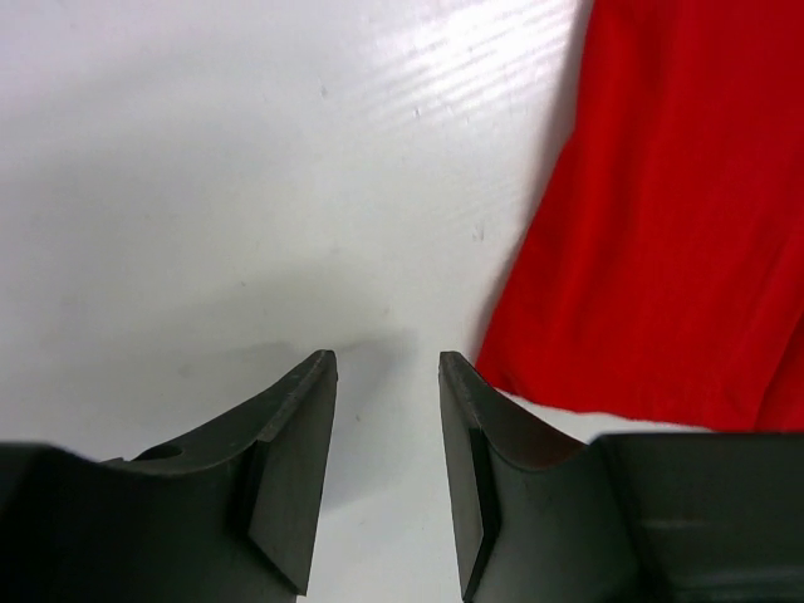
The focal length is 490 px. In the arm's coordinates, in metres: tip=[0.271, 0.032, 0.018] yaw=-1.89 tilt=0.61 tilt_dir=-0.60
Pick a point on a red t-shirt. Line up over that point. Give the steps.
Red t-shirt: at (679, 226)
Spot straight below the gripper: (377, 337)
Gap right in the picture ~ 0.104 m
Gap up in the picture ~ 0.035 m
Picture right, in the arm's axes = (cos(yaw), sin(yaw)) = (cos(-1.89), sin(-1.89)) = (-0.314, -0.949)
Picture up, in the arm's axes = (-sin(yaw), cos(yaw)) = (0.949, -0.314)
Move = gap right * picture right + gap up * picture up = 0.104 * (-0.314, -0.949) + 0.035 * (0.949, -0.314) = (0.001, -0.110) m
Goal = tip + move = (0.271, 0.032) + (0.001, -0.110) = (0.272, -0.078) m
Distance to move = sqrt(0.001**2 + (-0.110)**2) = 0.110 m
Lined up before the move (within 0.02 m)? 0.110 >= 0.02, so no
